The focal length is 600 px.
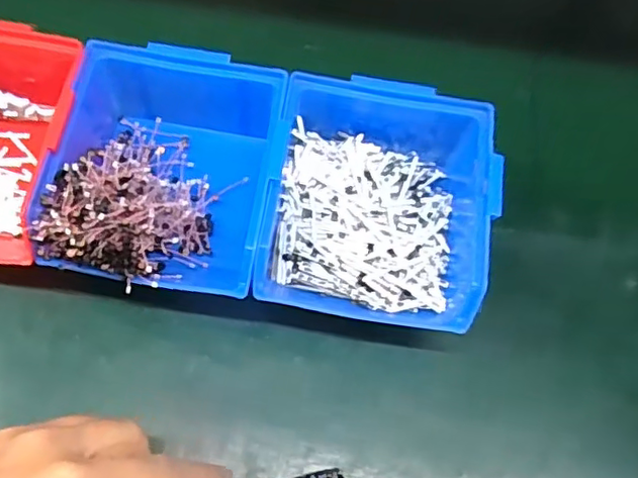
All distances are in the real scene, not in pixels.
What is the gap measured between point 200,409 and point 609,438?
0.240m

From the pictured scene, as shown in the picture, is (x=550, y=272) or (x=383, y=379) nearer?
(x=383, y=379)

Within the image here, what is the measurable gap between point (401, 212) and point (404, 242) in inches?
0.76

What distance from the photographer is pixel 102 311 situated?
350 millimetres

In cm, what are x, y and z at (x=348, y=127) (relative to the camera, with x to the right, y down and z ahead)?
(1.8, -7.2, 40.6)

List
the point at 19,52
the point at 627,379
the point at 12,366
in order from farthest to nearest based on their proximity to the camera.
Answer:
the point at 19,52 → the point at 627,379 → the point at 12,366

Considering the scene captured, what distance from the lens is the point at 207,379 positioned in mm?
344

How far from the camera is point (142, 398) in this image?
336 millimetres

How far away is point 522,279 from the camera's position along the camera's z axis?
0.395 meters

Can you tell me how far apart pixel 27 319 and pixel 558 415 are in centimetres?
32.1

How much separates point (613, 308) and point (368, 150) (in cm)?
18.6

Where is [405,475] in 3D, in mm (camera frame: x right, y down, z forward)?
(50, 136, 335)

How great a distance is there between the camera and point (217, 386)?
0.343 metres

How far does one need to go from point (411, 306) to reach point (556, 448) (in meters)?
0.118

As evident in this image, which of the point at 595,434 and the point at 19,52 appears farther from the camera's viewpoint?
the point at 19,52

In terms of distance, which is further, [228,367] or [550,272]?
[550,272]

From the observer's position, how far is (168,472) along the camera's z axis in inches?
10.23

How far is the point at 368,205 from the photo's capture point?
377 mm

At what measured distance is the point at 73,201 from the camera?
0.307m

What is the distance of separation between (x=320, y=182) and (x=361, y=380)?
124 millimetres

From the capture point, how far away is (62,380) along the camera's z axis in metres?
0.332

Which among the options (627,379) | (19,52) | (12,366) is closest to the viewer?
(12,366)

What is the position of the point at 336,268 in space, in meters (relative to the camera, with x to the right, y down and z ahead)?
(0.010, 0.018, 0.362)
